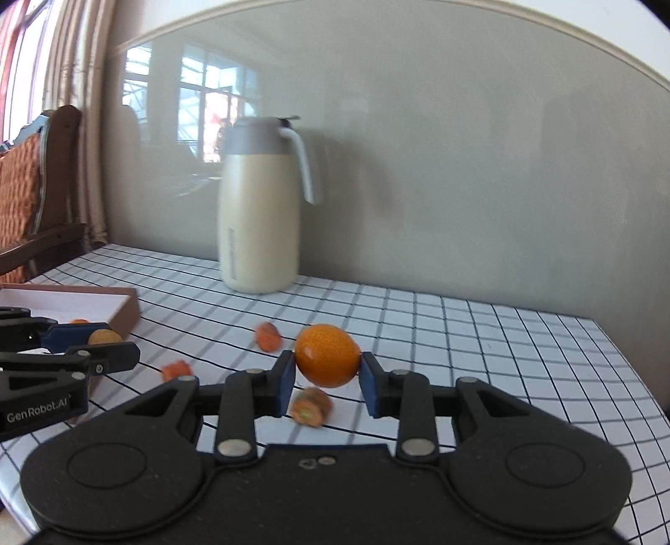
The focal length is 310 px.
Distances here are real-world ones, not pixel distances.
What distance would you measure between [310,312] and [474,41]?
544mm

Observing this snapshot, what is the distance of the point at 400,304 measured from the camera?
49.1cm

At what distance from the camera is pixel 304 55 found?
45.9cm

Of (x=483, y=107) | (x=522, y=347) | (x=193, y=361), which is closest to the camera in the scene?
(x=193, y=361)

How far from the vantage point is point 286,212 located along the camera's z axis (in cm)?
46.3

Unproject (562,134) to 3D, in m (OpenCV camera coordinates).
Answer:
(0.411, -0.267, 0.388)

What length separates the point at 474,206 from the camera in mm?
486

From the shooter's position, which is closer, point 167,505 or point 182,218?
point 167,505

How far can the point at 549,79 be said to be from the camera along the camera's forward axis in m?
0.35

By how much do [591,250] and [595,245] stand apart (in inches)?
0.55

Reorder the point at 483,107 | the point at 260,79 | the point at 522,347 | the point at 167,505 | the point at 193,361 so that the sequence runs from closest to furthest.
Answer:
the point at 167,505, the point at 193,361, the point at 522,347, the point at 483,107, the point at 260,79

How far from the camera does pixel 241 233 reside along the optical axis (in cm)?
45.2

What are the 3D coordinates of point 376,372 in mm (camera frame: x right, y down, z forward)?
(17, 31, 111)

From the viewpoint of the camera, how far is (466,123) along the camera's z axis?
1.437ft

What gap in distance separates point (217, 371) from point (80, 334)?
17.8 centimetres

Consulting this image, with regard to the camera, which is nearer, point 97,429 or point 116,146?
point 97,429

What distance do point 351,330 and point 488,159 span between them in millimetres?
365

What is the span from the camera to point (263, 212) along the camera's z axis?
0.45m

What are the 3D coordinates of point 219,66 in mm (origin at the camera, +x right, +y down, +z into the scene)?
(-225, -455, 499)

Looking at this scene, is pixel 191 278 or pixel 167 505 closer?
pixel 167 505

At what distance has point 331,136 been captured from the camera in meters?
0.51

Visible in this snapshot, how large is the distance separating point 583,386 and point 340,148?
533mm

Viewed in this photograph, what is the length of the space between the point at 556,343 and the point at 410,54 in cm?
53.2
